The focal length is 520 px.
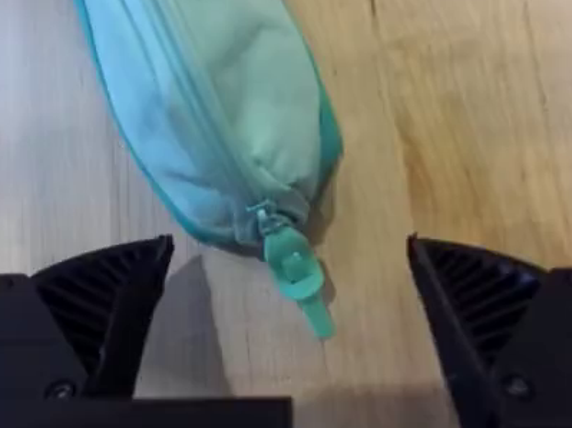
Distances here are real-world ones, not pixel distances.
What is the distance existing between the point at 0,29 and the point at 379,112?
0.679 feet

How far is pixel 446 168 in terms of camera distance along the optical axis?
225mm

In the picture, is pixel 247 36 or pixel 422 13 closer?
pixel 247 36

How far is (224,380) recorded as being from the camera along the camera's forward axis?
22.3cm

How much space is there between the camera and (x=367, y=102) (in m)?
0.237

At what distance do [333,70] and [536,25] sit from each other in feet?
0.301

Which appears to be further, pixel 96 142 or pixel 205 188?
pixel 96 142

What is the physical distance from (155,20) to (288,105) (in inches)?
2.12

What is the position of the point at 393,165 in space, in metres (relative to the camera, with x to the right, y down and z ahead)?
(0.047, -0.021, 0.229)

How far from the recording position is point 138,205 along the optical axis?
24.6 centimetres

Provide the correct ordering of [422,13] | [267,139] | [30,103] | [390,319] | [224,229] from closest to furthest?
1. [267,139]
2. [224,229]
3. [390,319]
4. [422,13]
5. [30,103]

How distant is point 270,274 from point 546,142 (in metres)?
0.130

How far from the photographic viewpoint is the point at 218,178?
0.168 metres

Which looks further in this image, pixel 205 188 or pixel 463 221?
pixel 463 221

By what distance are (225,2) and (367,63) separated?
3.42 inches

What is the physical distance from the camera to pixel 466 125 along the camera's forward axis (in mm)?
227

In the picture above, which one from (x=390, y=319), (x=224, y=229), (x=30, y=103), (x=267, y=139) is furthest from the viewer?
(x=30, y=103)

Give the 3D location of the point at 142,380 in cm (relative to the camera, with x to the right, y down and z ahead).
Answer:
(-6.2, 7.2, 22.9)

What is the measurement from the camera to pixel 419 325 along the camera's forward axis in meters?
0.215

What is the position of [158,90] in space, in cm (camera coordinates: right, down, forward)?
(-3.8, -3.7, 15.5)

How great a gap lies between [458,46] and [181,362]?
186 millimetres

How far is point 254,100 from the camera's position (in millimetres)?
173

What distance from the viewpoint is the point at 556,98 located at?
0.733 ft
